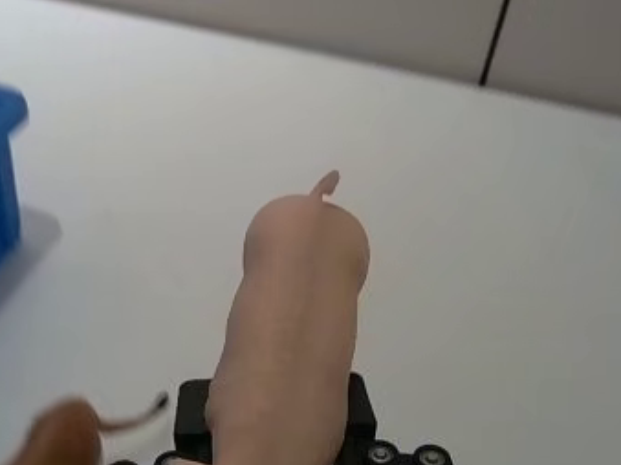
Does the pink doll seen at (286, 354) lie farther from the camera than the surface at (588, 295)?

nope

Does the surface at (486, 262) lie farther from the camera than the surface at (268, 416)?

yep

Does the surface at (618, 180) lie farther from the camera than the surface at (425, 299)?

yep

What depth would a depth sensor at the camera report for the surface at (248, 205)? A rough figure will do.

15 inches

Estimate depth: the surface at (41, 123). A rough figure will do.

16 inches

I want to know how far the surface at (486, 262) is from the pink doll seen at (286, 354). A rough figure will do.

9 inches

